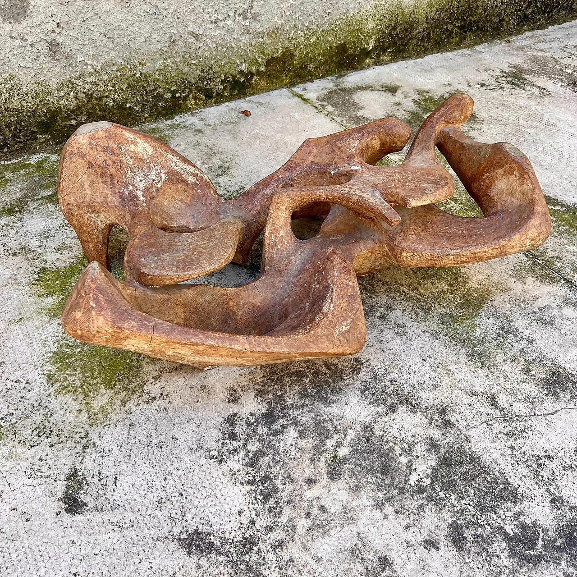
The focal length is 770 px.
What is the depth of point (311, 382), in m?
1.794
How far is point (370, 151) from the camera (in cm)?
203.6
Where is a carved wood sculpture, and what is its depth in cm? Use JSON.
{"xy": [290, 267], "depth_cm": 178.9}
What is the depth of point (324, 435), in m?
1.703
